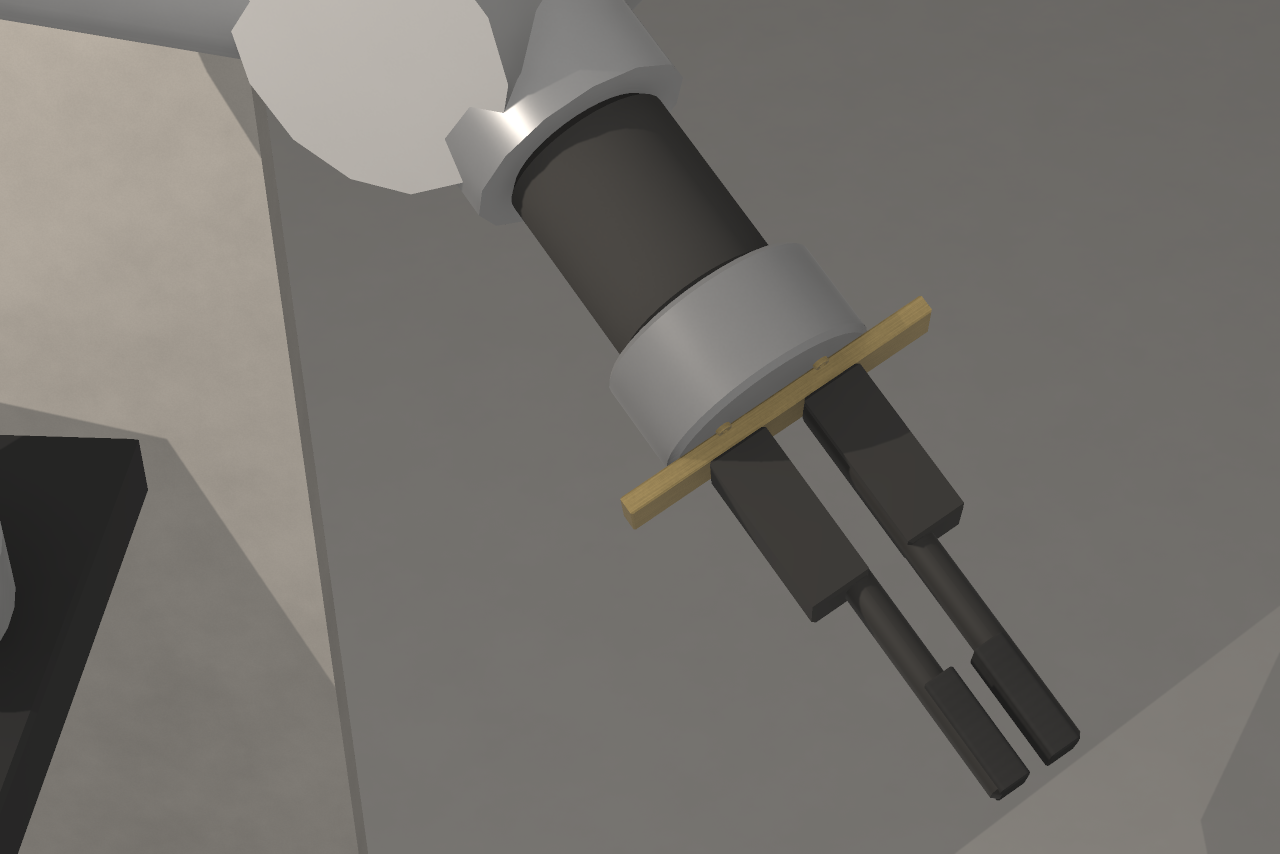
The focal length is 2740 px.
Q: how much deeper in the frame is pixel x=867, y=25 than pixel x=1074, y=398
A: Something like 0.53 m.
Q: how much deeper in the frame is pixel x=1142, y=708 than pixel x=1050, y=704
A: Something like 1.39 m.
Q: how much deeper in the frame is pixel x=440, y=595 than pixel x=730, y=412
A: Something like 1.51 m.
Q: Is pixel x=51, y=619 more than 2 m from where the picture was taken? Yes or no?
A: no
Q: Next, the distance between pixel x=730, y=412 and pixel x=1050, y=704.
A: Estimated: 0.12 m.
